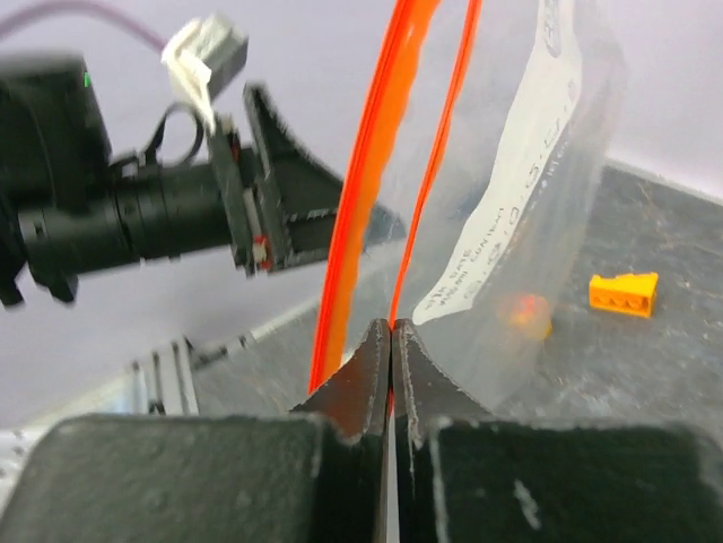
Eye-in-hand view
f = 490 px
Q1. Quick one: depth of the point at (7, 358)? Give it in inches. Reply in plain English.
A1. About 25.8 inches.

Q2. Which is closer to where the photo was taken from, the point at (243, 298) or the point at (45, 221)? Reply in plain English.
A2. I'd say the point at (45, 221).

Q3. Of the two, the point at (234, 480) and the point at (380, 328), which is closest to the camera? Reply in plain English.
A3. Going with the point at (234, 480).

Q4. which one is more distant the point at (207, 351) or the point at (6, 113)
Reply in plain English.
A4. It's the point at (207, 351).

